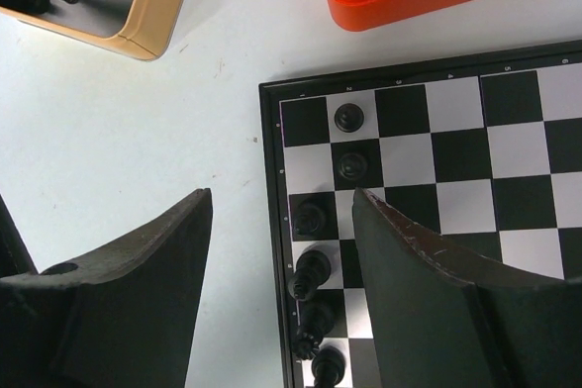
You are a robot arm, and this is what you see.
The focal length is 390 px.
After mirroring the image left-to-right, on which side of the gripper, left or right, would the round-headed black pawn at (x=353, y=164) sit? left
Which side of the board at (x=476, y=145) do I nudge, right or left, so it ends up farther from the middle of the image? left
